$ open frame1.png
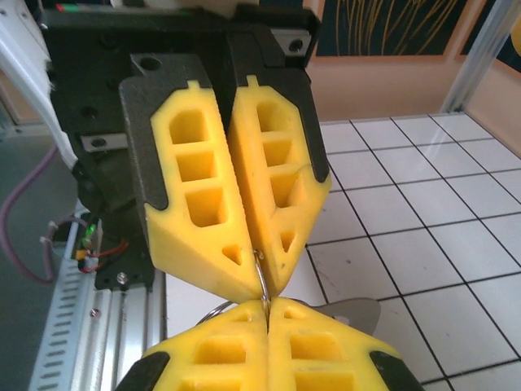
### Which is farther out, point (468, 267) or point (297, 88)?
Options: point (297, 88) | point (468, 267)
point (468, 267)

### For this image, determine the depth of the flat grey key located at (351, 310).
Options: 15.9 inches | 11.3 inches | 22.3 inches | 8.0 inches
15.9 inches

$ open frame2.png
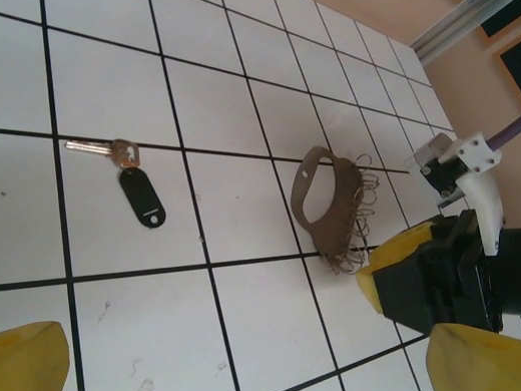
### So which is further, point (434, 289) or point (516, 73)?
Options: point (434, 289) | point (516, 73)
point (516, 73)

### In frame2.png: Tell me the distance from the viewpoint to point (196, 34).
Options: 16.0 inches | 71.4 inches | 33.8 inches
16.0 inches

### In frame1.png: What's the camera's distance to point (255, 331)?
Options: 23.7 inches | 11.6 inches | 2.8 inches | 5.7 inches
2.8 inches

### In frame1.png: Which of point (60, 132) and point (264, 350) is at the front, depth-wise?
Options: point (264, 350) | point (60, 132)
point (264, 350)

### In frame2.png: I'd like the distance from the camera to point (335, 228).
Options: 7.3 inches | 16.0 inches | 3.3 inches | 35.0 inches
16.0 inches

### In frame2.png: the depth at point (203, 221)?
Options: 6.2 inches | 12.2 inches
12.2 inches

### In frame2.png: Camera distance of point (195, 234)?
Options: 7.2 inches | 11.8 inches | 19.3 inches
11.8 inches

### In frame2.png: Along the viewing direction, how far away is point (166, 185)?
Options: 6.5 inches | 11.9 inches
11.9 inches

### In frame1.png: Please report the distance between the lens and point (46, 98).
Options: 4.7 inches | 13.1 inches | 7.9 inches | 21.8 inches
13.1 inches

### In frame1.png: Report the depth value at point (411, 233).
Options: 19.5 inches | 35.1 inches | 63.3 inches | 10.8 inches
19.5 inches

